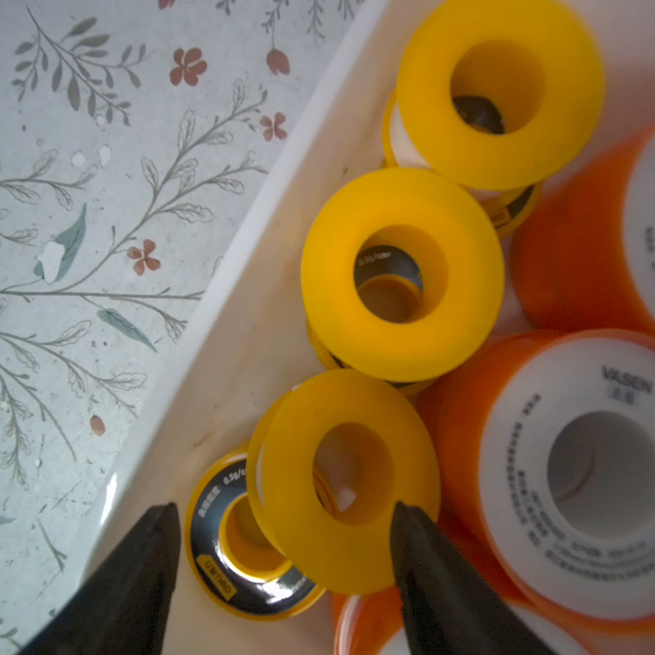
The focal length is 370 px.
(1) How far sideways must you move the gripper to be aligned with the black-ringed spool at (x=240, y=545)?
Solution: Left: 16 mm.
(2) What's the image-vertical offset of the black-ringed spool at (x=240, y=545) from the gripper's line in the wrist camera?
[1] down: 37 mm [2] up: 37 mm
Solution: 1
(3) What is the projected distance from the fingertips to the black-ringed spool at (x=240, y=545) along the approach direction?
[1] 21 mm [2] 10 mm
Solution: 1
